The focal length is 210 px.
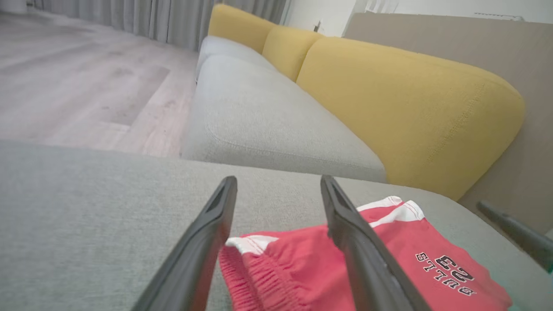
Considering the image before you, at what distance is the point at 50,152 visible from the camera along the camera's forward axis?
0.733 feet

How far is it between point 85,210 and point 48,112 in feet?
3.62

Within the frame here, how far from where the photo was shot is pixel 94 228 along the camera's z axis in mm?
160

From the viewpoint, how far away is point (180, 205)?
0.21 meters

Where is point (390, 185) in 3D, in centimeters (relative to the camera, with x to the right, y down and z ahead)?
(25.4, 6.8, 47.0)

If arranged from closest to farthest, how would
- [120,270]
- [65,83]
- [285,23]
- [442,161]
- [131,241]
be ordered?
[120,270] < [131,241] < [442,161] < [65,83] < [285,23]

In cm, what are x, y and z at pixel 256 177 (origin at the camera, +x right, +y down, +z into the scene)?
(-2.9, 3.2, 31.2)

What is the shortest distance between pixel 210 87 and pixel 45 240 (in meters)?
0.66

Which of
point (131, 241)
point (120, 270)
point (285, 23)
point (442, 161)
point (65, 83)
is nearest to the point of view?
point (120, 270)

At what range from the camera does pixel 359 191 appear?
36.9cm

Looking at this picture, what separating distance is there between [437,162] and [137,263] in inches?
28.52

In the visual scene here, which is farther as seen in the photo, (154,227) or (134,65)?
(134,65)

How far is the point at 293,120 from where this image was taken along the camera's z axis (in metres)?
0.62

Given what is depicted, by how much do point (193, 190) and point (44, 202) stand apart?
4.80 inches

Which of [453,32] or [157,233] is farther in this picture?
[453,32]

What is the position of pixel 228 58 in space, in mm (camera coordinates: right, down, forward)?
(-268, -546, 1220)

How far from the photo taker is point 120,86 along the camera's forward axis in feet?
4.32

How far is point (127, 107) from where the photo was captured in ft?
3.67

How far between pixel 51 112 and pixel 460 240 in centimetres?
141.9

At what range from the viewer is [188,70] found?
2096 mm

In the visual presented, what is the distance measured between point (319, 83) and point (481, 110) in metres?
0.80

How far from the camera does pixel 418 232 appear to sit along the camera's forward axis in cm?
27.3

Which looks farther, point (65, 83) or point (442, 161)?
point (65, 83)
